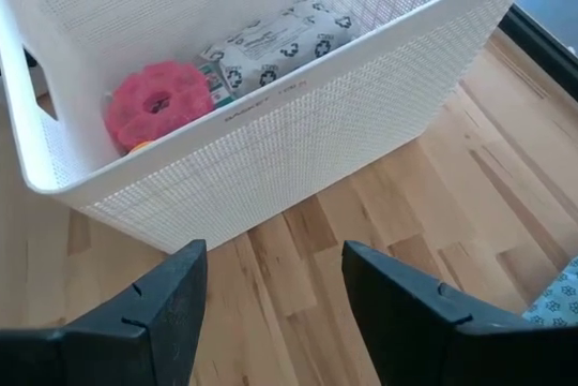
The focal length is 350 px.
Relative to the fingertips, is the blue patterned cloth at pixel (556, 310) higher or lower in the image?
lower

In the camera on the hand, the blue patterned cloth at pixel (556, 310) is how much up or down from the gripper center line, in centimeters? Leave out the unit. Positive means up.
-14

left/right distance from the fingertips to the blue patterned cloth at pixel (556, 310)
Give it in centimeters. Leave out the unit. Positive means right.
+25

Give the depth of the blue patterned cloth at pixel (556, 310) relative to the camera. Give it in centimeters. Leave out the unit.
29

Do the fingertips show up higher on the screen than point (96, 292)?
yes

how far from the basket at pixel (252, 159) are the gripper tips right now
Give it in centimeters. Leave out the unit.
15

